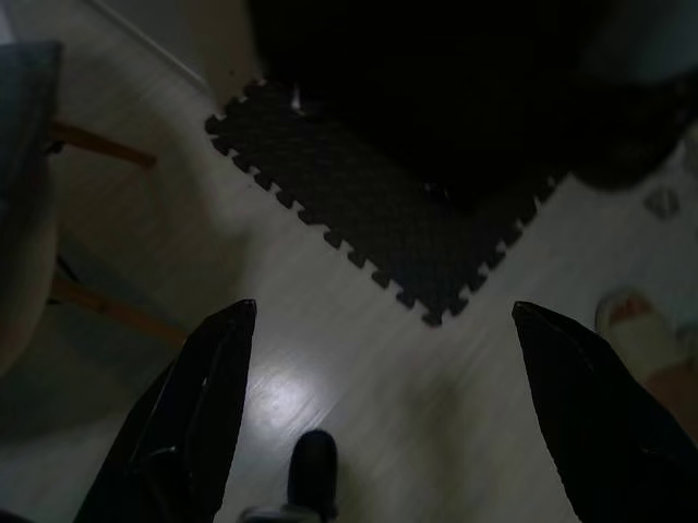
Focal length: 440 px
distance camera the surface at (335, 263)
Use inches. No need to be exact. 29 inches
what is the distance from camera to the surface at (244, 205) minus the distance to the surface at (237, 375)
Use inches. No need to be exact. 27 inches
How much distance separates the camera from the surface at (127, 112) (inches)? No need to be exact. 33 inches
Tell me if the surface at (281, 143) is beyond 20 inches from the camera. (yes/no) yes
Judging from the image, how far is the surface at (237, 375) from the surface at (244, 205) (inches)? No need to be exact. 28 inches
